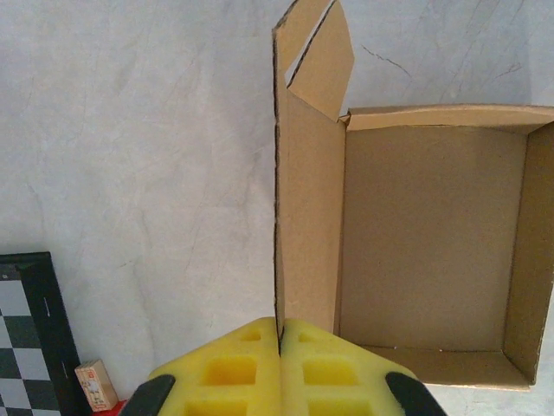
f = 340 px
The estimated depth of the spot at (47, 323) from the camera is 377 mm.
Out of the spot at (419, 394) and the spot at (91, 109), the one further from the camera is the spot at (91, 109).
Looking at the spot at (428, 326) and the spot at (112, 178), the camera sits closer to the spot at (428, 326).
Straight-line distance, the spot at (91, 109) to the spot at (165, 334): 250 mm.
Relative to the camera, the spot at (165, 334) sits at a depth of 377 mm.
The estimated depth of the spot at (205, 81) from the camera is 305 mm.
